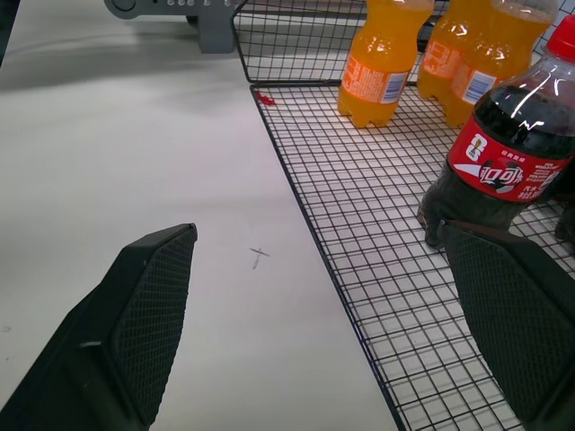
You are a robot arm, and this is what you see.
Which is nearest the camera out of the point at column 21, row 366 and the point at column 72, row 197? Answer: the point at column 21, row 366
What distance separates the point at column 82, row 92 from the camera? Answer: 0.347 meters
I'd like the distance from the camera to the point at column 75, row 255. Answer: 0.222 meters
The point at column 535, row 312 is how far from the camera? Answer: 0.067 meters
